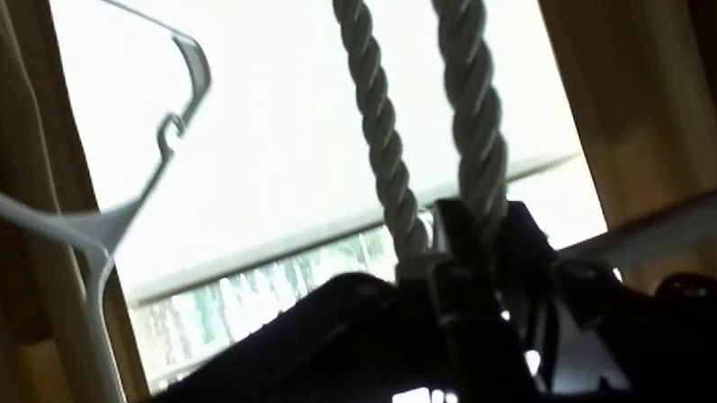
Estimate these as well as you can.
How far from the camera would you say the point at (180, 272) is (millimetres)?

In camera coordinates, the point at (180, 272) has a depth of 1275 millimetres.

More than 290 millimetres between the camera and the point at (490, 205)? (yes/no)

No

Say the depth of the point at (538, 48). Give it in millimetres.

The z-distance from the camera to the point at (538, 48) is 1431 millimetres.

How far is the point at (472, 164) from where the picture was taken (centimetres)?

The range from the camera to the point at (472, 164) is 15.3 centimetres.

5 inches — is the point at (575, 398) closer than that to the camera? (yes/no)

Yes

